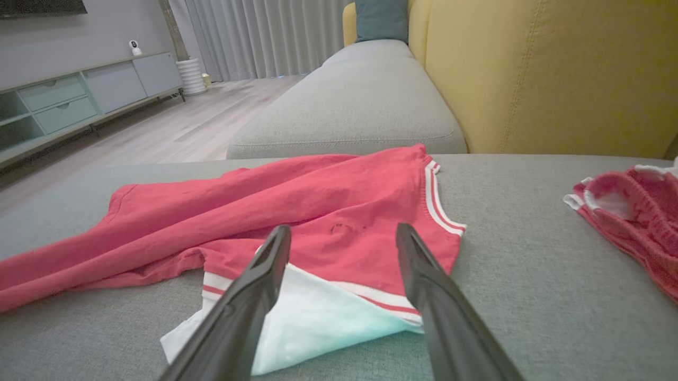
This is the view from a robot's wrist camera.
The range from the camera to the white sleeve at [323, 317] is 15.8cm.
Looking at the point at [289, 30] and the point at [132, 136], the camera sits closer to the point at [132, 136].
Seen from the camera, the cabinet at [69, 95] lies at a depth of 171.5cm.
